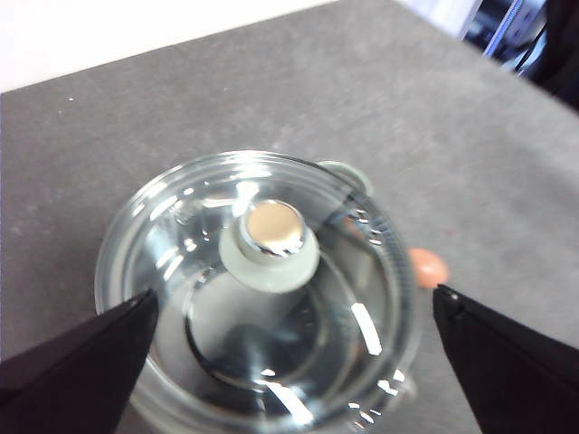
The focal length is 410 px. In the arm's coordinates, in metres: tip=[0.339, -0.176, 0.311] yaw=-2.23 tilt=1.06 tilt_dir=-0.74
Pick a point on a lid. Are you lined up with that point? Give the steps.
Lid: pixel (276, 268)
Where the gripper would land if lowered straight down: (261, 425)
Error right in the image ≈ 0.003 m
Error up in the image ≈ 0.084 m
Image right, in the arm's axes = (cos(yaw), sin(yaw)) = (cos(-2.23), sin(-2.23)) = (-0.612, -0.790)
Image up, in the arm's axes = (-sin(yaw), cos(yaw)) = (0.790, -0.612)
Move = error right × image right + error up × image up = 0.003 × (-0.612, -0.790) + 0.084 × (0.790, -0.612) = (0.065, -0.054) m
Goal = tip + move = (0.339, -0.176) + (0.065, -0.054) = (0.404, -0.230) m
Distance to move = √(0.065² + (-0.054)²) = 0.085 m
Lined up (within 0.02 m)? 0.085 ≥ 0.02, so no
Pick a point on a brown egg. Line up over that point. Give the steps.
Brown egg: pixel (431, 270)
Where the gripper would land if lowered straight down: (261, 425)
Error right in the image ≈ 0.190 m
Error up in the image ≈ 0.185 m
Image right, in the arm's axes = (cos(yaw), sin(yaw)) = (cos(-2.23), sin(-2.23)) = (-0.612, -0.790)
Image up, in the arm's axes = (-sin(yaw), cos(yaw)) = (0.790, -0.612)
Move = error right × image right + error up × image up = 0.190 × (-0.612, -0.790) + 0.185 × (0.790, -0.612) = (0.030, -0.263) m
Goal = tip + move = (0.339, -0.176) + (0.030, -0.263) = (0.369, -0.439) m
Distance to move = √(0.030² + (-0.263)²) = 0.265 m
Lined up before the move (within 0.02 m)? 0.265 ≥ 0.02, so no
